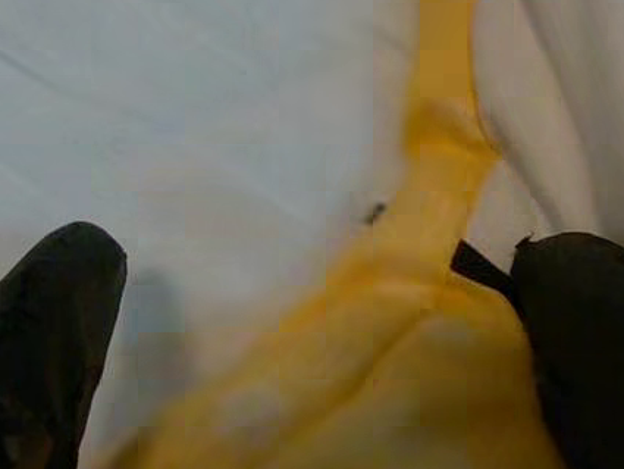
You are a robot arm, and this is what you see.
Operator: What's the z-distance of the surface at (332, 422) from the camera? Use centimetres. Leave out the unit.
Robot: 9.5
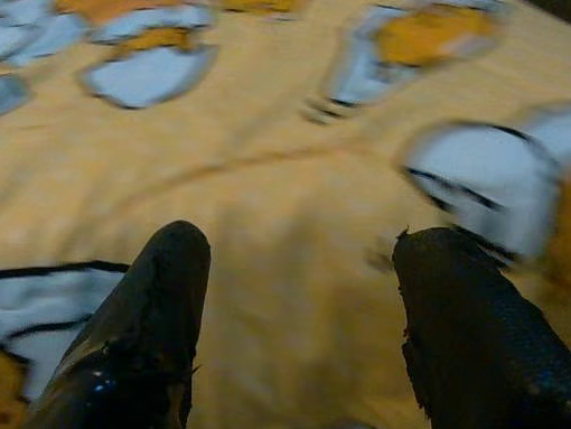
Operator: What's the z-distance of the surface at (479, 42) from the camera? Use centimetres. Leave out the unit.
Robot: 36.9
